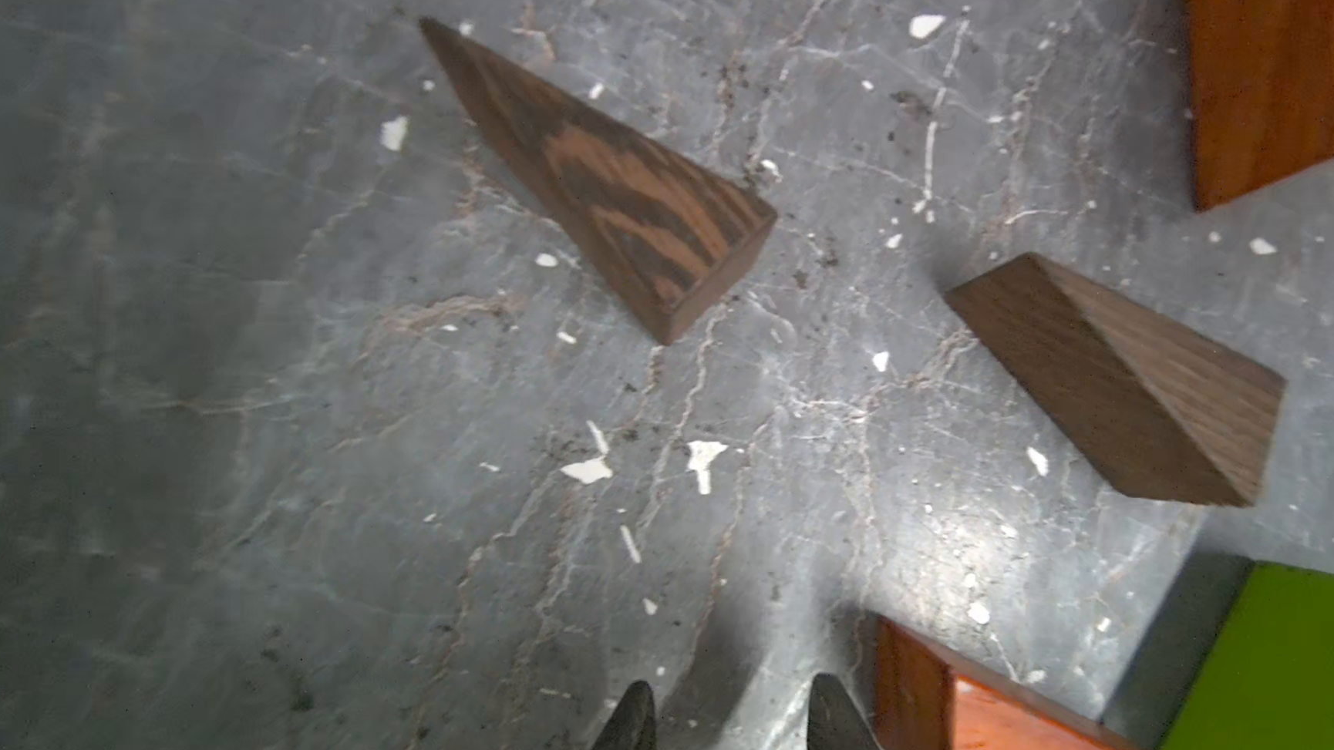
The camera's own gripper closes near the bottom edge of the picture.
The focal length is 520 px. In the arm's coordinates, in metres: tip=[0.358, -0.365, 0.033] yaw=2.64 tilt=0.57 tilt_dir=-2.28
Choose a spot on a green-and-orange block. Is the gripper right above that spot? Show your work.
Green-and-orange block: pixel (1322, 729)
Going straight down, the gripper lands at: (723, 686)
Gap right in the picture ≈ 0.117 m
Gap up in the picture ≈ -0.008 m
Picture right, in the arm's axes = (cos(yaw), sin(yaw)) = (cos(2.64), sin(2.64)) = (-0.877, 0.481)
Picture up, in the arm's axes = (-sin(yaw), cos(yaw)) = (-0.481, -0.877)
Move = gap right · picture right + gap up · picture up = 0.117 · (-0.877, 0.481) + (-0.008) · (-0.481, -0.877) = (-0.099, 0.063) m
Target = tip + move = (0.358, -0.365) + (-0.099, 0.063) = (0.259, -0.302) m
Distance to move = √((-0.099)² + 0.063²) = 0.117 m
Lined up (within 0.02 m)? 0.117 ≥ 0.02, so no
